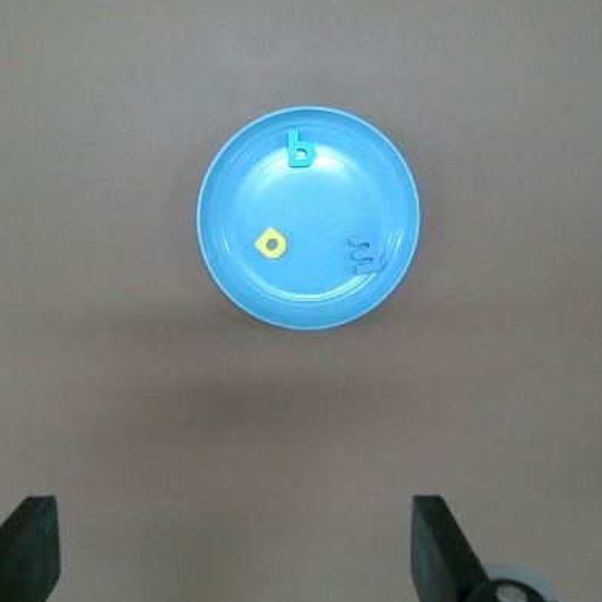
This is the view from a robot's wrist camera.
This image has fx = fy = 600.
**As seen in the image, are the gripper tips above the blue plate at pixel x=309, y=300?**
No

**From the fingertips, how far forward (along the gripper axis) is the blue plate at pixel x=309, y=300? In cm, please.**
39.5 cm

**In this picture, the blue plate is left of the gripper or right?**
Right

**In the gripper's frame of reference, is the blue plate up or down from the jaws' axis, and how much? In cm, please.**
Up by 1.2 cm

